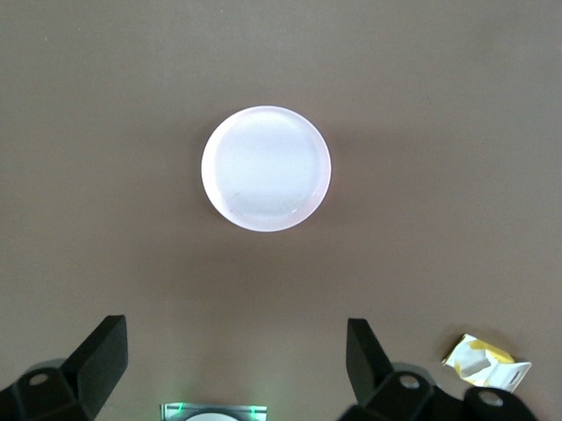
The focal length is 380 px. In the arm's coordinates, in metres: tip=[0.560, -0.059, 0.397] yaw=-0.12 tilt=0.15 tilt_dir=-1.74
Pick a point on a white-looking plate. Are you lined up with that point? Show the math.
White-looking plate: pixel (265, 157)
Spot straight below the gripper: (256, 158)
Offset right in the image ≈ 0.014 m
Offset up in the image ≈ 0.002 m
Image right, in the arm's axes = (cos(yaw), sin(yaw)) = (cos(-0.12), sin(-0.12)) = (0.993, -0.120)
Image up, in the arm's axes = (-sin(yaw), cos(yaw)) = (0.120, 0.993)
Move = offset right * image right + offset up * image up = 0.014 * (0.993, -0.120) + 0.002 * (0.120, 0.993) = (0.014, 0.000) m
Goal = tip + move = (0.560, -0.059) + (0.014, 0.000) = (0.574, -0.059) m
Distance to move = sqrt(0.014^2 + 0.000^2) = 0.014 m
Lined up (within 0.02 m)? 0.014 < 0.02, so yes
